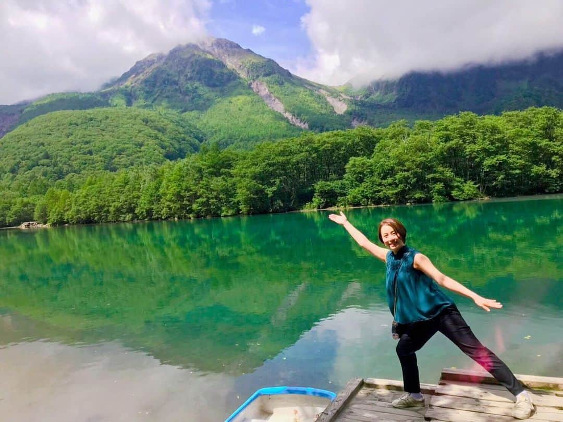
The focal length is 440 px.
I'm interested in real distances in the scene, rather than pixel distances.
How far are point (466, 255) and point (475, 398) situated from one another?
1612cm

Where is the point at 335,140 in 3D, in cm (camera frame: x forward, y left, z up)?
(7175, -896, 1157)

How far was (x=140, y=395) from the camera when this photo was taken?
8117 millimetres

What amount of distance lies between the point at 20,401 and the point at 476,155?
63.0 meters

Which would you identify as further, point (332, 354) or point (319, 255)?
point (319, 255)

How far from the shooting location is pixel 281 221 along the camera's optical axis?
5031 centimetres

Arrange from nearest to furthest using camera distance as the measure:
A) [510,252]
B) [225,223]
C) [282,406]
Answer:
1. [282,406]
2. [510,252]
3. [225,223]

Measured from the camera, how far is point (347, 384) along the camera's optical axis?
15.9ft

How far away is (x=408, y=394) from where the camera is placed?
14.1 feet

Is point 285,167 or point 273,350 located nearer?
point 273,350

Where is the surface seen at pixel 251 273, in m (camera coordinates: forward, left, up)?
(19.98, 1.37, -2.84)

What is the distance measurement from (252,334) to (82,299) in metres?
9.96

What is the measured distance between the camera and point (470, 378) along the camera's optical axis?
430 centimetres

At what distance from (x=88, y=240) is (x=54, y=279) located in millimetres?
26156

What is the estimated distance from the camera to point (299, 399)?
614 centimetres

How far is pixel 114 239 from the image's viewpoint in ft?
151

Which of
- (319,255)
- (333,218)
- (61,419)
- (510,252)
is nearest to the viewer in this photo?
(333,218)

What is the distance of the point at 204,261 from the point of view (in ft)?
82.7

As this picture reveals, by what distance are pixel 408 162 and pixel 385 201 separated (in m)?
6.53

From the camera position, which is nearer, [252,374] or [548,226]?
[252,374]

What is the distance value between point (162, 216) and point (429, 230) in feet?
194

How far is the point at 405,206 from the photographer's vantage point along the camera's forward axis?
58781 mm

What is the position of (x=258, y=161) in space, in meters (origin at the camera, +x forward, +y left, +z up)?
(71.31, 3.79, 8.01)
